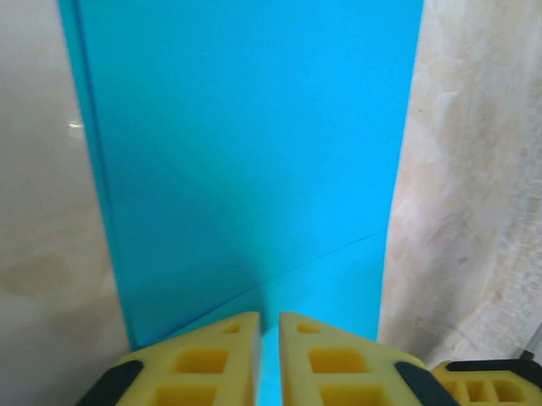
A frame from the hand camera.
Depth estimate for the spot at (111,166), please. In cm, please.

~6.0 cm.

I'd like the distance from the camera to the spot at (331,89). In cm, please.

~9.2 cm.

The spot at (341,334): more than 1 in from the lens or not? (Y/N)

Y.

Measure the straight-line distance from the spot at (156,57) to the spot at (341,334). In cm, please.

~6.9 cm.

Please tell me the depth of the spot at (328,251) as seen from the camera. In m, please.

~0.106 m.

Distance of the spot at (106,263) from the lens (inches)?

~2.5 in.

